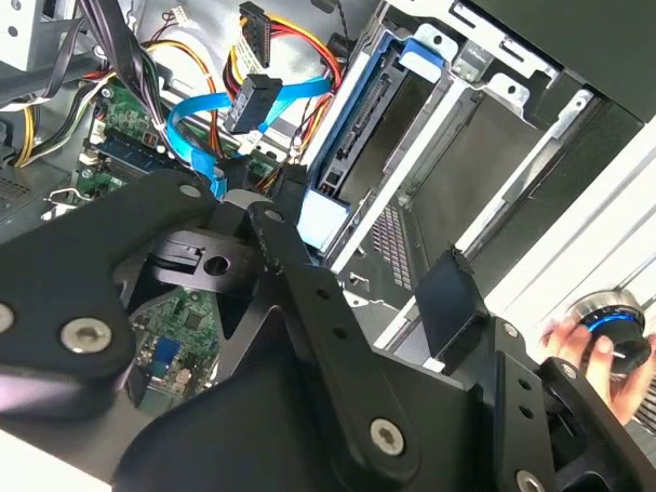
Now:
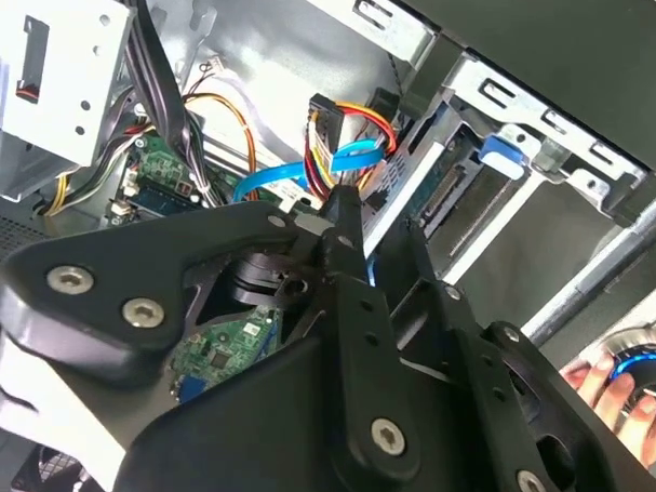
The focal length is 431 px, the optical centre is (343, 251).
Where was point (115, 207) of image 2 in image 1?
[82, 156]
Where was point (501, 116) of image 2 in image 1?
[412, 9]
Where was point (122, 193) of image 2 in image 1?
[88, 141]
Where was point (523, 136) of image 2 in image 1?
[440, 38]
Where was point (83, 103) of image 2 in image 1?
[13, 2]
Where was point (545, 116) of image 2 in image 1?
[453, 9]
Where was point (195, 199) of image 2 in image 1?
[161, 150]
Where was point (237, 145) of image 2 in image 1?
hidden
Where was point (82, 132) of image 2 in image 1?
[15, 34]
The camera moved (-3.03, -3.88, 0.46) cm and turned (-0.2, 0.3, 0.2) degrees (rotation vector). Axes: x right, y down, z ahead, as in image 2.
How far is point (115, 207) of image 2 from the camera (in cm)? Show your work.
In image 1: (82, 156)
Lens distortion: small
With the camera's turn undone = (82, 156) rotated by (0.2, -0.3, -0.2) degrees = (78, 155)
Disparity in y = 155 - 207 = -52 px
Pixels from centre = 155 - 251 = -96 px
Depth = (focal length * move down - pixels from centre * move ahead) / disparity = (431 * (-3.88) - (-96) * 0.46) / (-52) = (-1672.28 - (-44.16)) / (-52) = -1628.12 / (-52) = 31.3 cm
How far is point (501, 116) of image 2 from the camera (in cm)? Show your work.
In image 1: (412, 9)
Lens distortion: small
With the camera's turn undone = (412, 9) rotated by (0.2, -0.3, -0.2) degrees = (409, 7)
Disparity in y = 7 - 116 = -109 px
Pixels from centre = 7 - 251 = -244 px
Depth = (focal length * move down - pixels from centre * move ahead) / disparity = (431 * (-3.88) - (-244) * 0.46) / (-109) = (-1672.28 - (-112.24)) / (-109) = -1560.04 / (-109) = 14.3 cm
